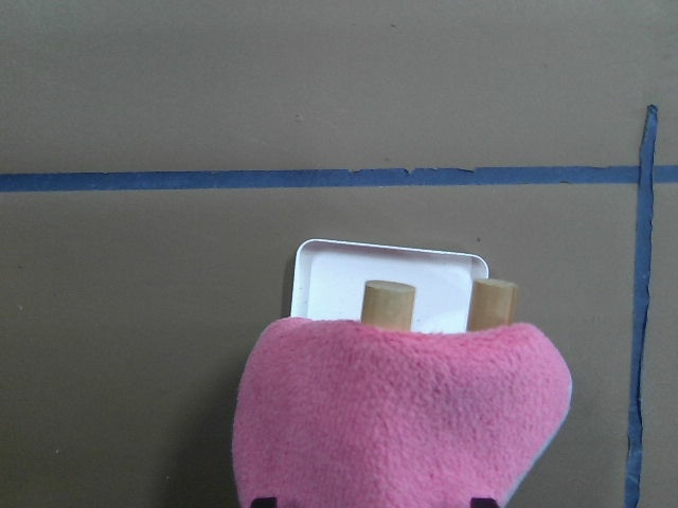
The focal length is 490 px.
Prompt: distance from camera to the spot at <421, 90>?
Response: 26.9 cm

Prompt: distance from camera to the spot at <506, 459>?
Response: 15.9 cm

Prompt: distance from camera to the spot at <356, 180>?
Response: 27.2 cm

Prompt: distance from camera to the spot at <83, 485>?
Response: 28.4 cm

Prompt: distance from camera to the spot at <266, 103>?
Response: 26.8 cm

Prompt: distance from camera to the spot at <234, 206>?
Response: 27.2 cm

